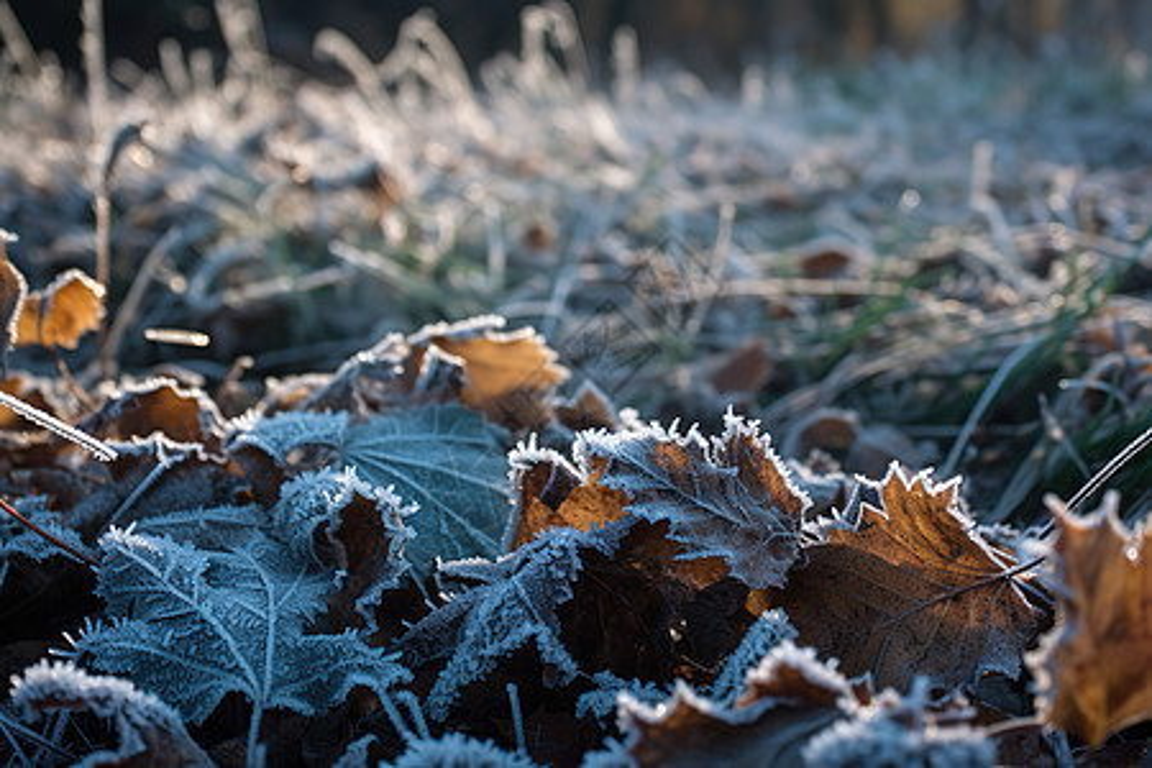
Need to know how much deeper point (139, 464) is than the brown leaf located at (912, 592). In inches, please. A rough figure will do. 3
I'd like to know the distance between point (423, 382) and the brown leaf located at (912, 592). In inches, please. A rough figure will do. 8
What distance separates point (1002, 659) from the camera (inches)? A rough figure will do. 15
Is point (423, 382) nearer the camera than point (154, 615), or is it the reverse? point (154, 615)
